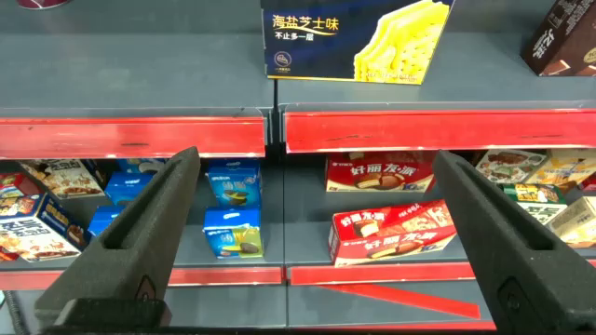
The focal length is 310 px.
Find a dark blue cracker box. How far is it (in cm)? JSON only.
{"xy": [233, 173], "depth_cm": 57.2}
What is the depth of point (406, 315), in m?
0.854
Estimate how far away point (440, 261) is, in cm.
59.3
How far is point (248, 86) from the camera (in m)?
0.299
